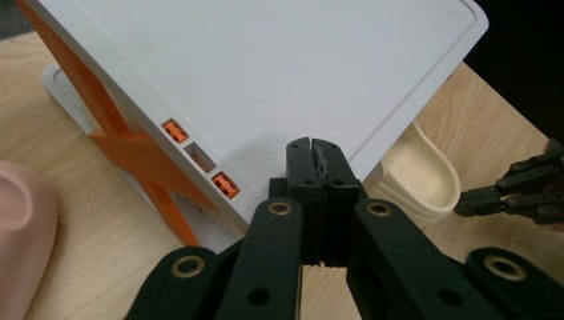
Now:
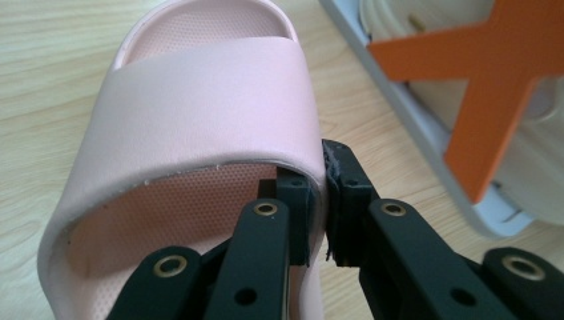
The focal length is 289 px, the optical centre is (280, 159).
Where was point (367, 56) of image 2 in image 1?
[96, 144]
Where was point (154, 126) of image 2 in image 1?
out of view
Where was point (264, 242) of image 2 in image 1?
on the gripper
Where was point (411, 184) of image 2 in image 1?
[148, 254]
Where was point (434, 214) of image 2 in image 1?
hidden
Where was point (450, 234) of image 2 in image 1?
hidden
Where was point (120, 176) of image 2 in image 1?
out of view
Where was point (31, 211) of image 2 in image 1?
out of view
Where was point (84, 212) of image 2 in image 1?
out of view
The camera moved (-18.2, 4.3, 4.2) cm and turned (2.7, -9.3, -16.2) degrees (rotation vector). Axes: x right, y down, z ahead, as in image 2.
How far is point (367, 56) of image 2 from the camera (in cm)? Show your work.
Match in image 1: (96, 144)
Lens distortion: small
Without the rotation = (96, 144) rotated by (-2.7, 9.3, 16.2) degrees = (165, 118)
Shift in x = 165 - 367 = -202 px
Pixels from centre = 165 - 280 = -115 px
Depth = (focal length * move right - pixels from centre * move ahead) / shift = (289 * (-18.2) - (-115) * 4.2) / (-202) = (-5259.8 - (-483)) / (-202) = -4776.8 / (-202) = 23.6 cm
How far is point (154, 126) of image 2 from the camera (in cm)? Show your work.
Match in image 1: out of view, so can't triangulate
Depth by eye ~ 8.3 cm
